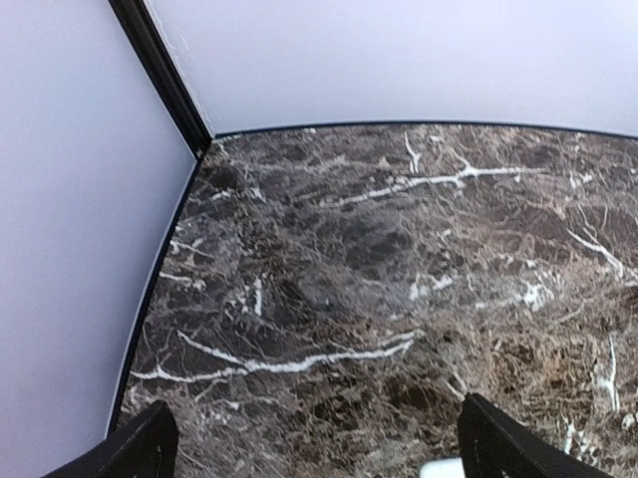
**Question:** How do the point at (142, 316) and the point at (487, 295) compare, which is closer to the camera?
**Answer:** the point at (487, 295)

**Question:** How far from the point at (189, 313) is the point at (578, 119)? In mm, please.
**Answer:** roughly 580 mm

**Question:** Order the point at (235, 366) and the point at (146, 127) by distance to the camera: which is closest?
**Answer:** the point at (235, 366)

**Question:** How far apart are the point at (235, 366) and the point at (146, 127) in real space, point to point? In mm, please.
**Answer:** roughly 330 mm

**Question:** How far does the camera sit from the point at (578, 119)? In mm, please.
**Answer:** roughly 375 mm

